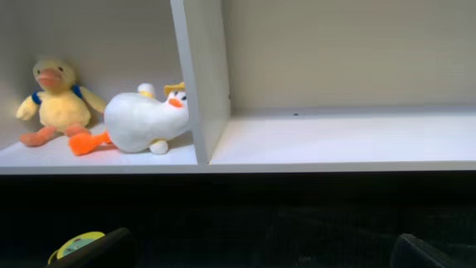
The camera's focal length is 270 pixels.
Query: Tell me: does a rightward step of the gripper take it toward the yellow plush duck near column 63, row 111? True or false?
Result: false
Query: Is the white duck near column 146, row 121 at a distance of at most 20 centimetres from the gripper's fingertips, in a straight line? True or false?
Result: false
